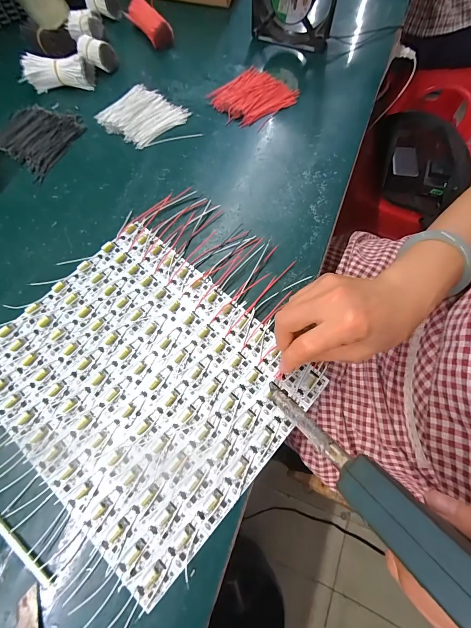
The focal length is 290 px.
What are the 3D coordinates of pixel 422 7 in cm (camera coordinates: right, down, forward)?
(45.3, -74.2, 70.3)

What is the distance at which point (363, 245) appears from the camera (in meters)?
0.433

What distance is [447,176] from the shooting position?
609 millimetres

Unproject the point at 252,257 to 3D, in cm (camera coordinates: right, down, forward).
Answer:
(1.9, -6.5, 33.3)

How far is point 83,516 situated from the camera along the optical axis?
25.1 cm

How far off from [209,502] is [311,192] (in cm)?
35.9

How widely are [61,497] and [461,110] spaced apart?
5.582 feet

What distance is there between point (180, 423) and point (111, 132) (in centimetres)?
40.5

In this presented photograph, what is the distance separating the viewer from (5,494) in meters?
0.257

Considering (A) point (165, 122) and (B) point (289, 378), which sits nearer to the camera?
(B) point (289, 378)

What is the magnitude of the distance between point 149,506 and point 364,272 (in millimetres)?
358

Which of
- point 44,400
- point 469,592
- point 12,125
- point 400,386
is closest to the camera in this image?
point 469,592

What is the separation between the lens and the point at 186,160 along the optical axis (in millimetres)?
392

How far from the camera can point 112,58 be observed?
1.471 feet

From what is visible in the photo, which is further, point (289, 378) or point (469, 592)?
point (289, 378)

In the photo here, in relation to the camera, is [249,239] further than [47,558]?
Yes

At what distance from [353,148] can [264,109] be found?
0.140m

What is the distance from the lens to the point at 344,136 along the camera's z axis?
39.8 centimetres

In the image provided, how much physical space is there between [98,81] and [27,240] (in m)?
0.297

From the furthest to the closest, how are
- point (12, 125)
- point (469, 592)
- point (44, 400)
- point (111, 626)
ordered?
1. point (12, 125)
2. point (44, 400)
3. point (111, 626)
4. point (469, 592)

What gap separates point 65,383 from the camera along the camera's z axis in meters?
0.291

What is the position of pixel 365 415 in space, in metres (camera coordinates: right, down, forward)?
(0.159, 0.124, 0.357)

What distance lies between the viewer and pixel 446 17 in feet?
2.323
